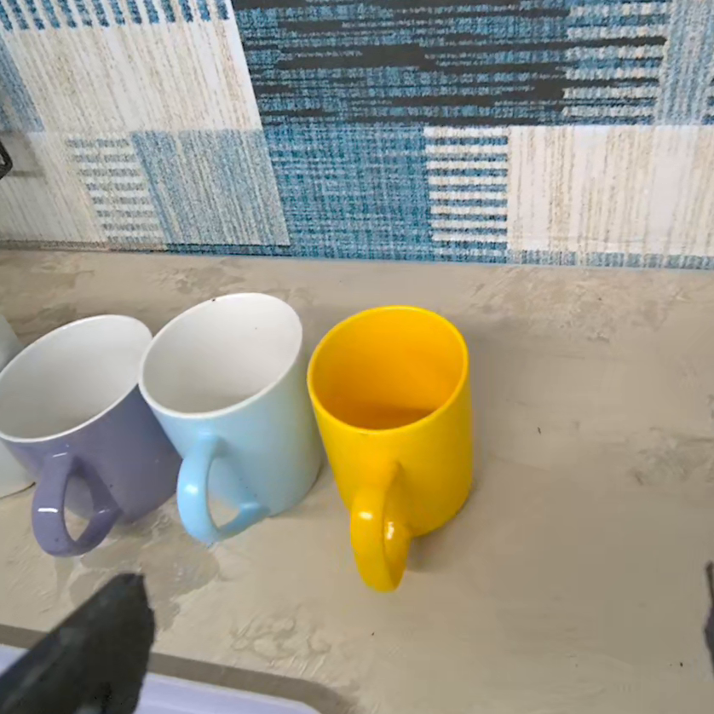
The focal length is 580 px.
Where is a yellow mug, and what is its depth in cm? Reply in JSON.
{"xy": [387, 376], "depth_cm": 34.3}
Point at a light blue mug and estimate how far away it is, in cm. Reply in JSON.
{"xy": [222, 369], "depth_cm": 34.2}
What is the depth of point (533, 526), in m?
0.323
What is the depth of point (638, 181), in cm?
46.6
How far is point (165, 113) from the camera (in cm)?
50.1
